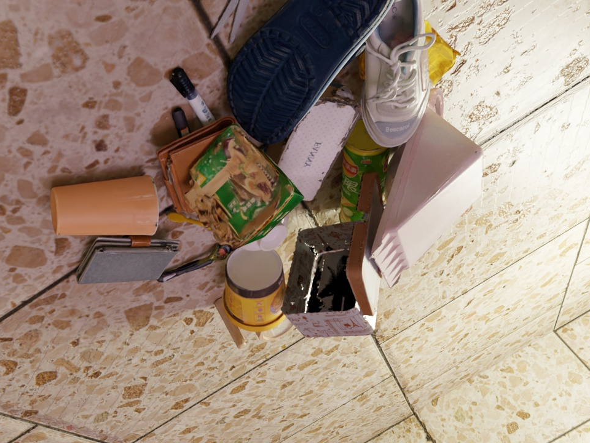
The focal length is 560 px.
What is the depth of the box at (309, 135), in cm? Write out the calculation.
Opposite edges: (357, 102), (285, 175)
Real size ≈ 14.1 cm
Size in the image = √((357 - 285)² + (175 - 102)²) = 103 px
Depth = focal length · real size / size in the image = 560 · 14.1 / 103 = 76.7 cm
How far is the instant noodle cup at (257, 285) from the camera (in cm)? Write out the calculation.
Opposite edges: (252, 250), (252, 331)
Real size ≈ 13.5 cm
Size in the image = 331 - 250 = 81 px
Depth = focal length · real size / size in the image = 560 · 13.5 / 81 = 93.3 cm
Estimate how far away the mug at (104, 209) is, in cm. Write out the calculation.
Opposite edges: (50, 205), (158, 205)
Real size ≈ 13.5 cm
Size in the image = 158 - 50 = 108 px
Depth = focal length · real size / size in the image = 560 · 13.5 / 108 = 70.0 cm
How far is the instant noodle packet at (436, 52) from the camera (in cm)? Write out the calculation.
Opposite edges: (360, 79), (442, 37)
Real size ≈ 12.2 cm
Size in the image = √((442 - 360)² + (79 - 37)²) = 92 px
Depth = focal length · real size / size in the image = 560 · 12.2 / 92 = 74.3 cm
